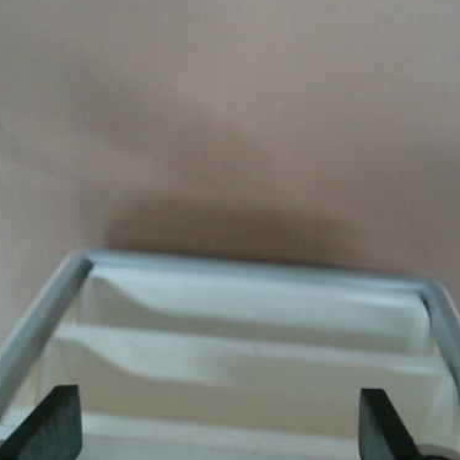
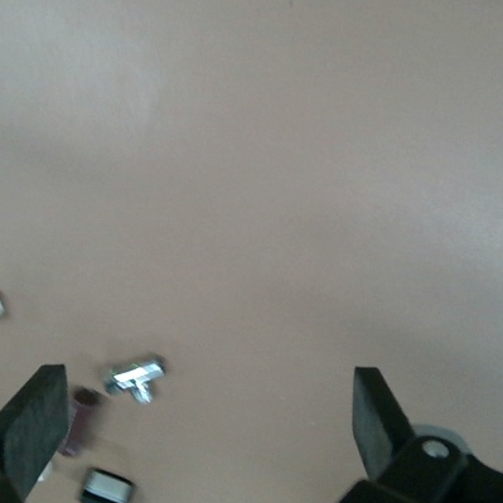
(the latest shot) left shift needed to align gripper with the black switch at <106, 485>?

Yes

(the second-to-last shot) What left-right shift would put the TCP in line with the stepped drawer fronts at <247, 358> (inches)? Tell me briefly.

It comes to 0.3 inches to the right.

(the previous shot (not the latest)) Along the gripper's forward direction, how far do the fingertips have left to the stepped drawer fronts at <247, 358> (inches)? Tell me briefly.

5.1 inches ahead.

